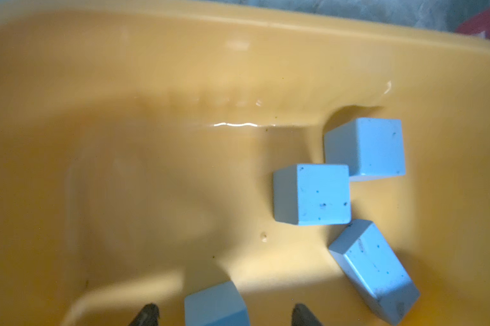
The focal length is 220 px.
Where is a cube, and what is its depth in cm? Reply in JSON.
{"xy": [363, 254], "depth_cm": 13.1}
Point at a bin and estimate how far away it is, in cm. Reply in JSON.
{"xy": [116, 116], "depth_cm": 11.5}
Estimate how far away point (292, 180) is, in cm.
11.3
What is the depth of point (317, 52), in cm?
8.4
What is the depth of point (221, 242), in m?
0.129
